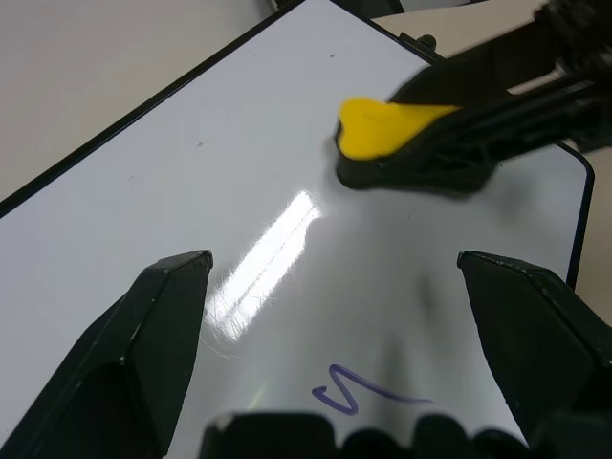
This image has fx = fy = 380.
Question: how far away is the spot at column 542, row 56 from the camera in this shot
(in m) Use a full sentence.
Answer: The spot at column 542, row 56 appears at a camera distance of 0.139 m.

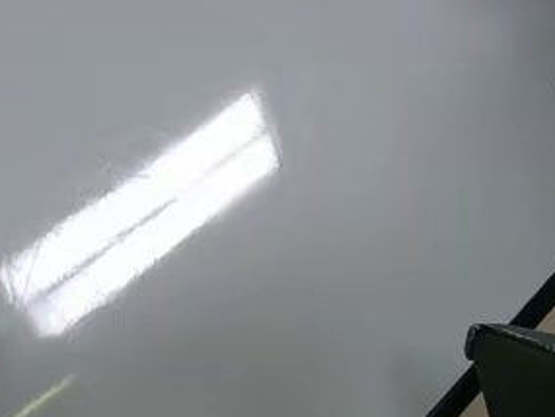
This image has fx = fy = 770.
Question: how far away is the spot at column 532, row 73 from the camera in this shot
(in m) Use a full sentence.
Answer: The spot at column 532, row 73 appears at a camera distance of 0.179 m.

